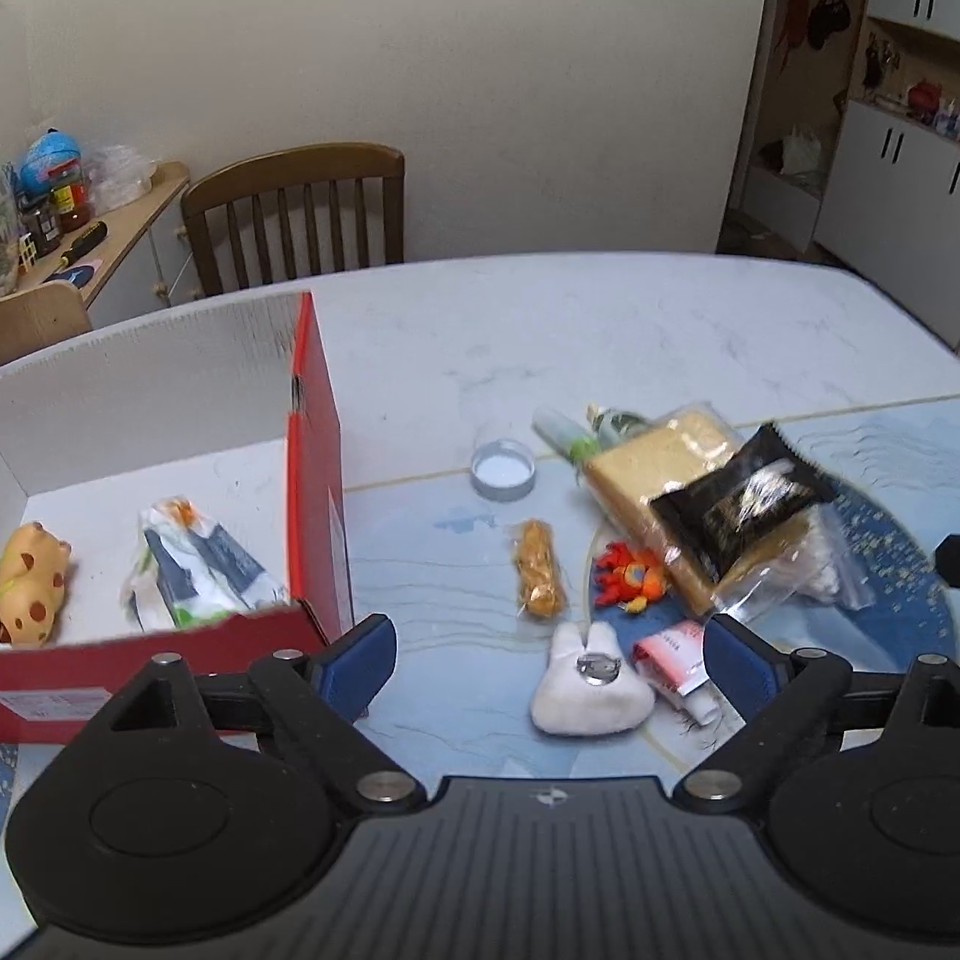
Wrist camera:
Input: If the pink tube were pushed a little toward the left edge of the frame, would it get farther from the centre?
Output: no
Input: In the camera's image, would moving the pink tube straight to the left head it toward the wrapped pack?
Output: yes
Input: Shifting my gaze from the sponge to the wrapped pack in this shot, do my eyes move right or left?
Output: left
